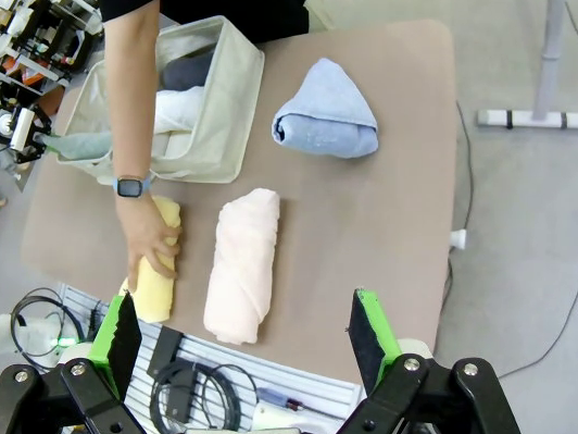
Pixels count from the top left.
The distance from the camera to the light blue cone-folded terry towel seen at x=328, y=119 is 0.51m.
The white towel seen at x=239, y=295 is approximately 0.09m in width.
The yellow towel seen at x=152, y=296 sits 0.68m from the camera.
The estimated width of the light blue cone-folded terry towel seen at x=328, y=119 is 0.14m.
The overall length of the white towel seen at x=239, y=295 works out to 0.24m.
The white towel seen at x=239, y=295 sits 0.57m from the camera.
